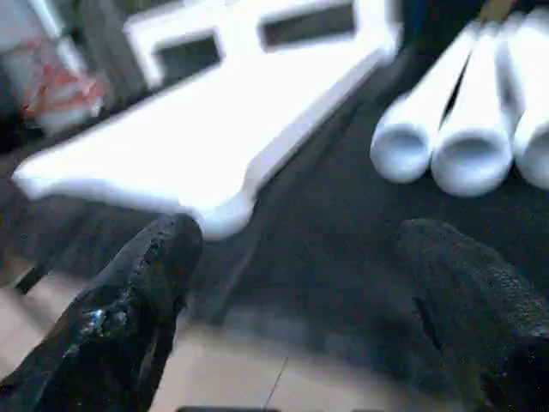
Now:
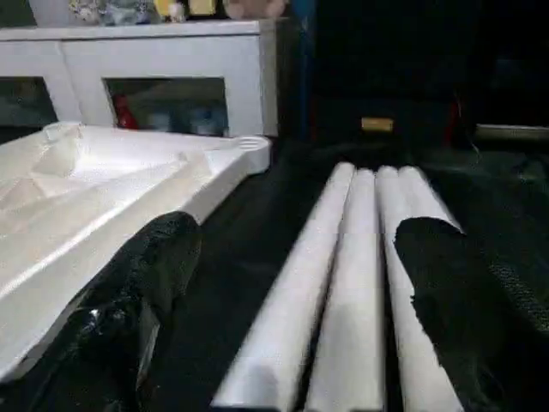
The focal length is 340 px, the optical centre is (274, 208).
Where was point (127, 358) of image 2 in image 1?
on the gripper
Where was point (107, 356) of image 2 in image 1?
on the gripper
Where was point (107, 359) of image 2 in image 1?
on the gripper
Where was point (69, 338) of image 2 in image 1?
on the gripper
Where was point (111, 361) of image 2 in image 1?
on the gripper
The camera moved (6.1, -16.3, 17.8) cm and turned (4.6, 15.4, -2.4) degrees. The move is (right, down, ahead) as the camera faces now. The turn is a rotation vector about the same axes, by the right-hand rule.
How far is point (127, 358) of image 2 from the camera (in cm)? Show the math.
Same point in image 1: it moves with the camera, so can't triangulate
Depth ~ 6.8 cm
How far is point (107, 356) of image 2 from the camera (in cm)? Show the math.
Same point in image 1: it moves with the camera, so can't triangulate
Depth ~ 6.3 cm
